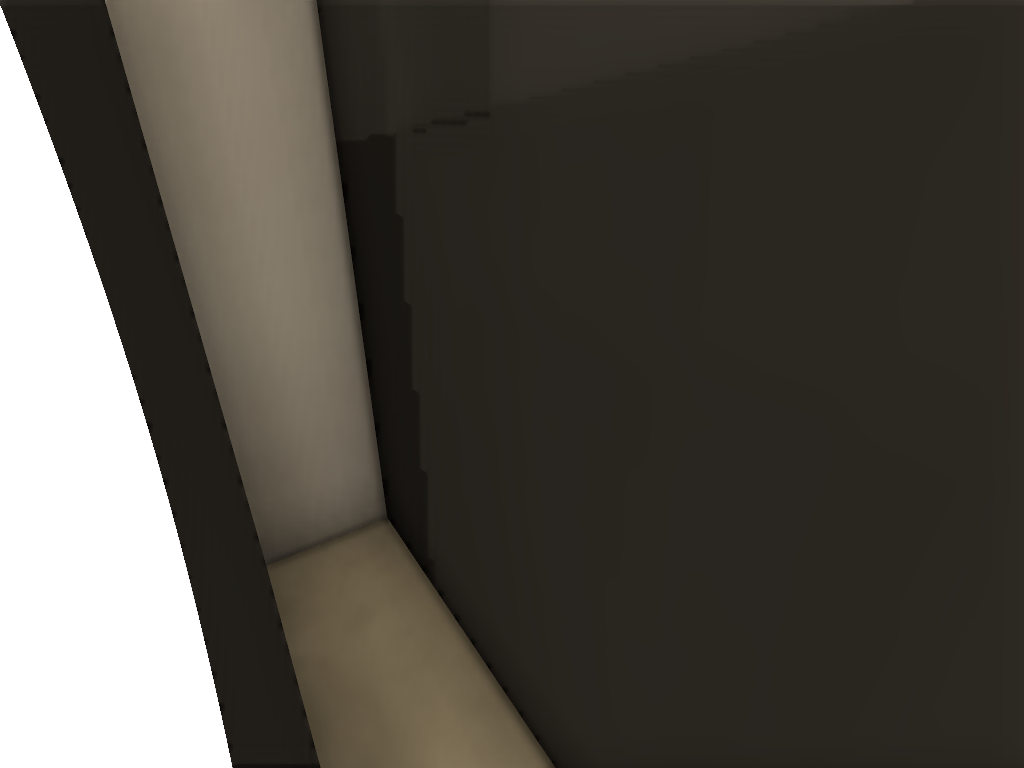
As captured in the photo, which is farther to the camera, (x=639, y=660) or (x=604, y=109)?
(x=639, y=660)

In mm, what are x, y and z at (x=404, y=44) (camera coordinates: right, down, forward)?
(-36, -115, 153)

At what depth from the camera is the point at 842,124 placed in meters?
0.062

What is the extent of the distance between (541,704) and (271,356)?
0.216m

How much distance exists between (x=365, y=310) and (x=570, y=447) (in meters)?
0.174

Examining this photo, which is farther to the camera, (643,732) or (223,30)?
(223,30)

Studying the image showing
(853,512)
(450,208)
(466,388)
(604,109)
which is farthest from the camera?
(466,388)

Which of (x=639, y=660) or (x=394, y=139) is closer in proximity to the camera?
(x=639, y=660)

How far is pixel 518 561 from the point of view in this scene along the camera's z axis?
0.172 metres

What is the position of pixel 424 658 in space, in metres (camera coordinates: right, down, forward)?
(-0.045, 0.141, 0.232)

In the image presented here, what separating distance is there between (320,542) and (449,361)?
0.654 feet

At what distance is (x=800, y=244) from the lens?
2.73 inches

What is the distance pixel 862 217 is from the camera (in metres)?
0.062

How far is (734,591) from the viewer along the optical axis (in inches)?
3.70

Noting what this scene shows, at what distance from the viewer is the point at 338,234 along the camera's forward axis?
249 mm

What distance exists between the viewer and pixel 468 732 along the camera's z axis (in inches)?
7.89

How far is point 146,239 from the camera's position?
4.0cm

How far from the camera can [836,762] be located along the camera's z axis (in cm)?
8.4

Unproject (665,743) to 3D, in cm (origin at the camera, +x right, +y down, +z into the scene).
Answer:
(4.2, 9.9, 12.4)

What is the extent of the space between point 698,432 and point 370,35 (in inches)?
7.42

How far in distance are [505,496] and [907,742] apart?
0.386 ft

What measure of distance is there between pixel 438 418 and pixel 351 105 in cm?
14.7

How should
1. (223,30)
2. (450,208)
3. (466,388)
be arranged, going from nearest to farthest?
(450,208) → (466,388) → (223,30)
